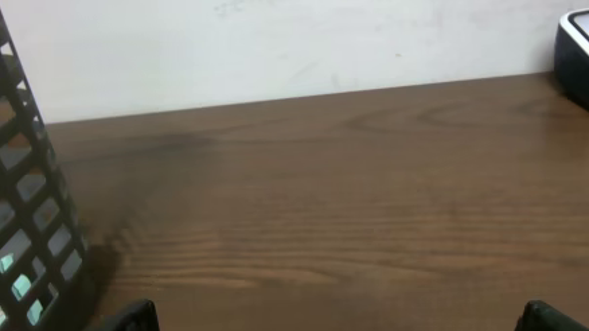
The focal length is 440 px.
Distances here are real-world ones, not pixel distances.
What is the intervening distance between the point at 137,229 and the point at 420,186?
267 millimetres

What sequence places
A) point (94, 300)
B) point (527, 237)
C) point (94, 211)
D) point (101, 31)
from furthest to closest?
1. point (101, 31)
2. point (94, 211)
3. point (94, 300)
4. point (527, 237)

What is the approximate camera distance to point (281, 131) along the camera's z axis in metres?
0.543

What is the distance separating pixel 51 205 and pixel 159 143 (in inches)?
11.33

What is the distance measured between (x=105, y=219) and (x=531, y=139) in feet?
1.437

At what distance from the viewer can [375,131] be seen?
0.501m

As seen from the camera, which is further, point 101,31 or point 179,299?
point 101,31

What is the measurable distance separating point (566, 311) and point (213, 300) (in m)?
0.242

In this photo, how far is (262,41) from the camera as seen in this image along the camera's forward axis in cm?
59.1

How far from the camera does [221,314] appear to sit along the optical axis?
0.316 m

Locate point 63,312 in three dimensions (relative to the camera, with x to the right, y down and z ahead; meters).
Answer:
(-0.154, 0.099, 0.306)

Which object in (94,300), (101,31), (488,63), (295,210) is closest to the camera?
(94,300)

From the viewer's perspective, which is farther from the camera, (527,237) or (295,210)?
(295,210)

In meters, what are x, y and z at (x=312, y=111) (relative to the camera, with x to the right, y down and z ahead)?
(0.025, -0.071, 0.574)

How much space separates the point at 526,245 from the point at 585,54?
24.6cm

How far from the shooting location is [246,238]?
38.2 cm

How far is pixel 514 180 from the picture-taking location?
0.378 meters

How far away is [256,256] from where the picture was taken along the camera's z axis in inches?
14.15

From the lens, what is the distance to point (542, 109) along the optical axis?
0.474 metres

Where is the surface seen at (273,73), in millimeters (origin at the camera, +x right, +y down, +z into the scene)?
(-27, -127, 611)

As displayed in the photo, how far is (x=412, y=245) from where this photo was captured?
335 mm

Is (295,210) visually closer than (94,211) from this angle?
Yes

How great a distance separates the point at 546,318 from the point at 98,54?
66.9cm
